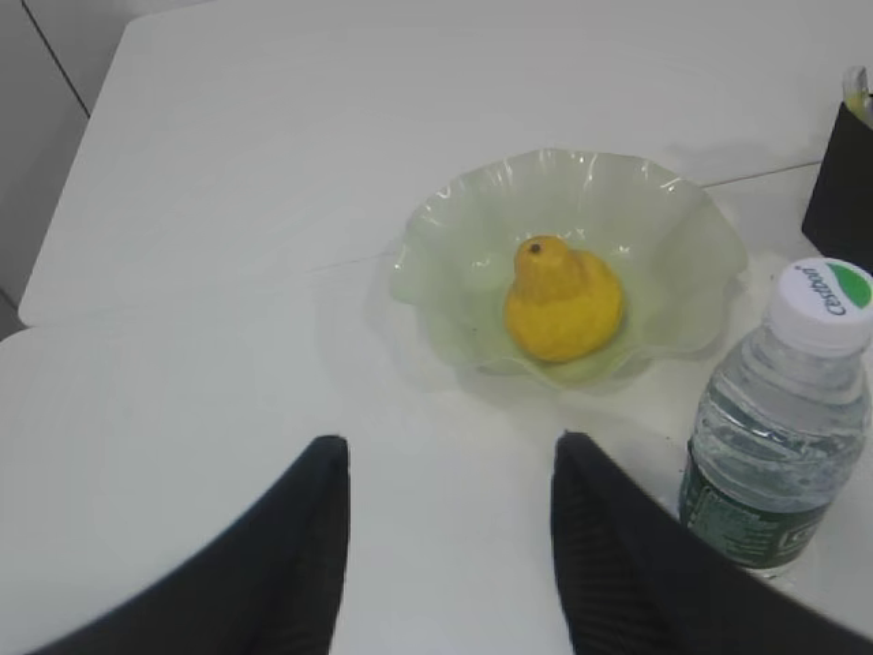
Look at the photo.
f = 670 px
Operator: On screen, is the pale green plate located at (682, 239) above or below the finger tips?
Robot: Above
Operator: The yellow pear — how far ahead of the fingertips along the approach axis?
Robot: 0.269 metres
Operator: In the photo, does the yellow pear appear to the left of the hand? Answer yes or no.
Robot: No
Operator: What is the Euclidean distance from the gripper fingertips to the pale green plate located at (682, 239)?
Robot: 0.378 metres
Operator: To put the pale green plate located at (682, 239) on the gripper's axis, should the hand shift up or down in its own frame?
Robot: Down
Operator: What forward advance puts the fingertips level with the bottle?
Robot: 0.117 metres
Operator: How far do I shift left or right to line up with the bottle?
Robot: 0.123 metres right
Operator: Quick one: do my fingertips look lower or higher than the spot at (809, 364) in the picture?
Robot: Lower
